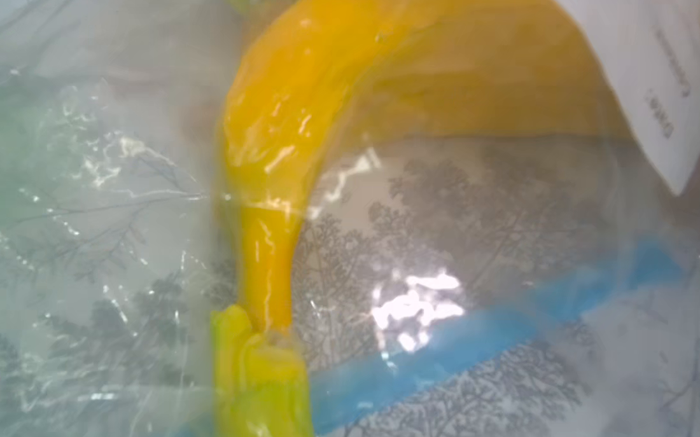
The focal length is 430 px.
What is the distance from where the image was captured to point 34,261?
0.11 m

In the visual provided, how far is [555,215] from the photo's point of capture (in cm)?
16.9

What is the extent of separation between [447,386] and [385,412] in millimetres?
19

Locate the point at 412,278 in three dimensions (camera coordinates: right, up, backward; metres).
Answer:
(0.018, -0.018, -0.141)

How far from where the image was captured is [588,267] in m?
0.16

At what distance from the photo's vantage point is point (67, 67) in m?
0.16

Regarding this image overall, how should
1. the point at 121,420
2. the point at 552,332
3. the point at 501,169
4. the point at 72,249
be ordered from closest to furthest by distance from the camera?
1. the point at 121,420
2. the point at 72,249
3. the point at 552,332
4. the point at 501,169

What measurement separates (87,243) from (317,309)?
0.240ft

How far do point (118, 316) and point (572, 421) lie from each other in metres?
0.13

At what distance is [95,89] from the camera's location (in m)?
0.15

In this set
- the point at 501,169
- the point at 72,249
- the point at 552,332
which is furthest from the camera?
the point at 501,169

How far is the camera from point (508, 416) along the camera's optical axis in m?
0.12

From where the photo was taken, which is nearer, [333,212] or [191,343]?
[191,343]

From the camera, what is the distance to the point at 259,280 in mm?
110

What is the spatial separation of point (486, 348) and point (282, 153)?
0.08m

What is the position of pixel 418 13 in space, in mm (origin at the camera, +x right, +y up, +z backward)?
(17, 52, -126)

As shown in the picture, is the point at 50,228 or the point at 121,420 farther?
the point at 50,228

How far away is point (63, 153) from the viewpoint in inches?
5.31

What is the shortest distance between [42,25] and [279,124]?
13.9 centimetres

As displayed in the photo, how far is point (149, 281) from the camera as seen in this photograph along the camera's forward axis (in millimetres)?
118

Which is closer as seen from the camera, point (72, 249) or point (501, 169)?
point (72, 249)

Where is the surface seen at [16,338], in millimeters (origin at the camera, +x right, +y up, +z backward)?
(-90, -30, -99)
